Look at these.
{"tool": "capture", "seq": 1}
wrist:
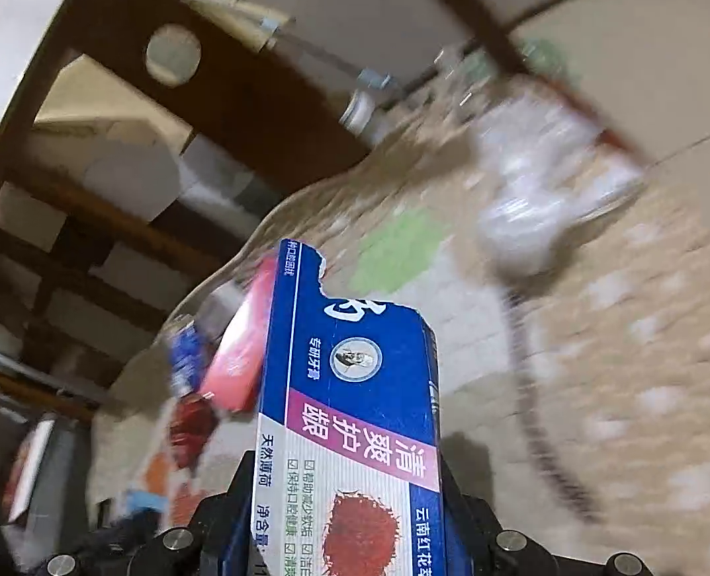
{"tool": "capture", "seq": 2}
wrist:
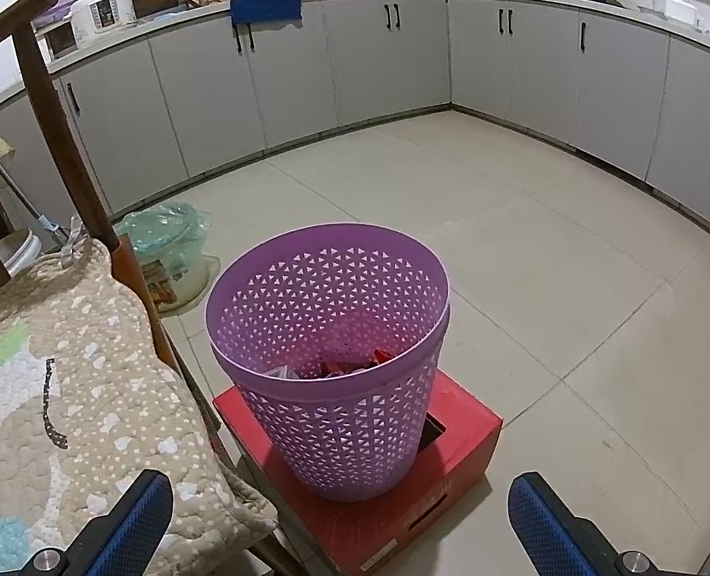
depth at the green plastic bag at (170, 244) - 36 inches
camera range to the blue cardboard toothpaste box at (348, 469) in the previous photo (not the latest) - 4 inches
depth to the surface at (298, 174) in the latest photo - 63 inches
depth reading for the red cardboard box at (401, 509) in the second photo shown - 17 inches
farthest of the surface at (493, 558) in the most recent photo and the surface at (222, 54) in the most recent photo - the surface at (222, 54) in the most recent photo
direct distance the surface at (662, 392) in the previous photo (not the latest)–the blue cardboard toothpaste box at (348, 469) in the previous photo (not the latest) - 5 inches
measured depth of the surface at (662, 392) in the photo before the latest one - 4 inches
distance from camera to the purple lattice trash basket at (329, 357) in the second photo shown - 20 inches
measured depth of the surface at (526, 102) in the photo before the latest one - 10 inches
